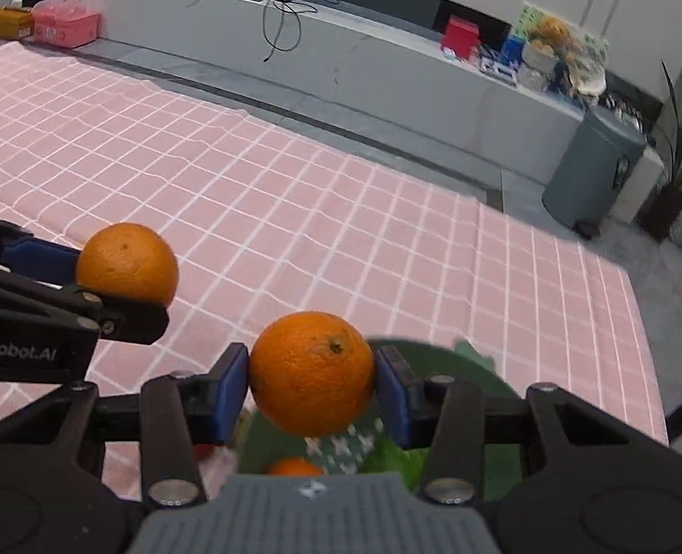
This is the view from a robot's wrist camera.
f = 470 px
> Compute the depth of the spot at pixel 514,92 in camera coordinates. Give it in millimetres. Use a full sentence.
Measured from the camera, the spot at pixel 514,92 is 1487 millimetres away.
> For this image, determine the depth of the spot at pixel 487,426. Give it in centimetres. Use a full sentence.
The distance between the lens and the spot at pixel 487,426 is 9.1 centimetres.
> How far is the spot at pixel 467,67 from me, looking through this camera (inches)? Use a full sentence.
The depth of the spot at pixel 467,67 is 59.1 inches.
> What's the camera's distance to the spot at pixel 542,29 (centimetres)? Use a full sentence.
The spot at pixel 542,29 appears at a camera distance of 149.2 centimetres.
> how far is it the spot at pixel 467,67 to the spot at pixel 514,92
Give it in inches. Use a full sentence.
A straight line from the spot at pixel 467,67 to the spot at pixel 514,92 would be 7.5 inches long.
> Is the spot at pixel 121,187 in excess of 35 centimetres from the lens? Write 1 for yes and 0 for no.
1
